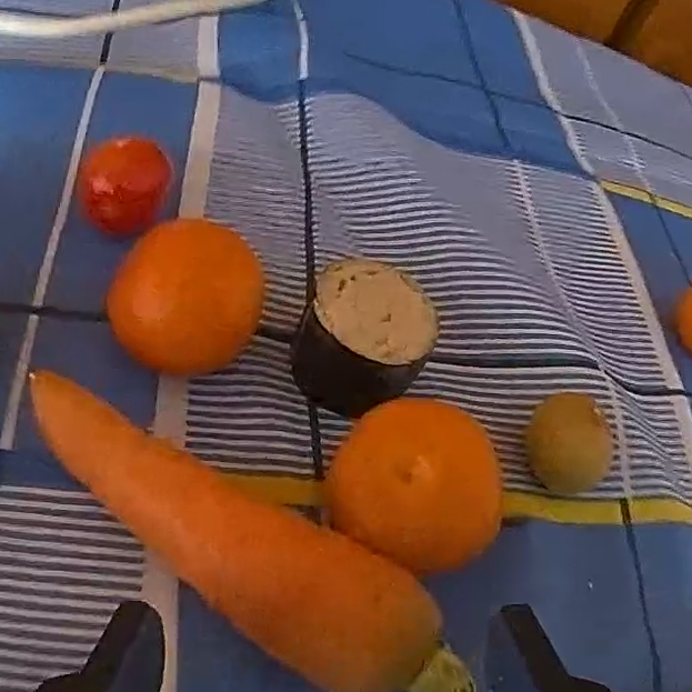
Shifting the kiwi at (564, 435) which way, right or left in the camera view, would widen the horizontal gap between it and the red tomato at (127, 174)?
right
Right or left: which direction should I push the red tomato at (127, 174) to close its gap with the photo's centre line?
right
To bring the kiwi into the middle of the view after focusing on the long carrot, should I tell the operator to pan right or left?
right
